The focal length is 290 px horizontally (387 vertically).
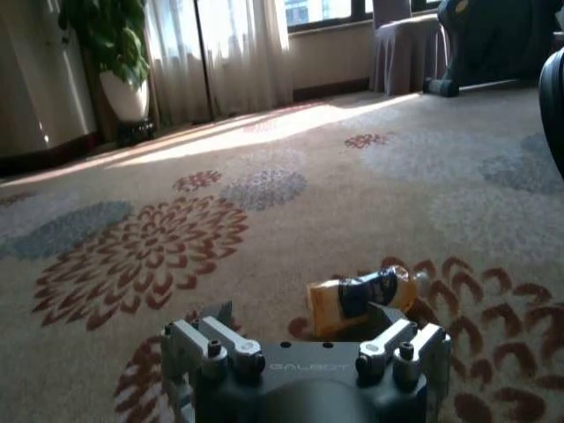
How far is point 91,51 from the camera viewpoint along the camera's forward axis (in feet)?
6.52

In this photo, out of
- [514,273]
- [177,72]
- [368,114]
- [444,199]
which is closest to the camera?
[514,273]

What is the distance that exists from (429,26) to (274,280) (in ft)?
7.68

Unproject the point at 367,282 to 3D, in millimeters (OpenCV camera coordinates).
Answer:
(137, 83, 471)

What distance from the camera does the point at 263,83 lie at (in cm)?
271.3

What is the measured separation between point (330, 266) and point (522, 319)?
1.093ft

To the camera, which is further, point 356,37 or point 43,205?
point 356,37

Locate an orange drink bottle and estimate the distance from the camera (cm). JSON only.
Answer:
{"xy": [360, 299], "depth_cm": 46.0}

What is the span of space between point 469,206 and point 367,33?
2.40 m

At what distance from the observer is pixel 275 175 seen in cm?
116.7

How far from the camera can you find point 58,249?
2.979 ft

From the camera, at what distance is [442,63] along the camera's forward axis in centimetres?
232.3

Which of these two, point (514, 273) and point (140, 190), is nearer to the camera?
point (514, 273)

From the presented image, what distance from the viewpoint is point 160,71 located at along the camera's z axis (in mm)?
2728

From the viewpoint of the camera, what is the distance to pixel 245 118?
2472mm

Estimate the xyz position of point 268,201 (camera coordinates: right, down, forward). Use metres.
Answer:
(-0.055, -0.037, 0.969)

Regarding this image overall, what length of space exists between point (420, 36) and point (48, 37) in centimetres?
281.3

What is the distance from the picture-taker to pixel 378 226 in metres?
0.74
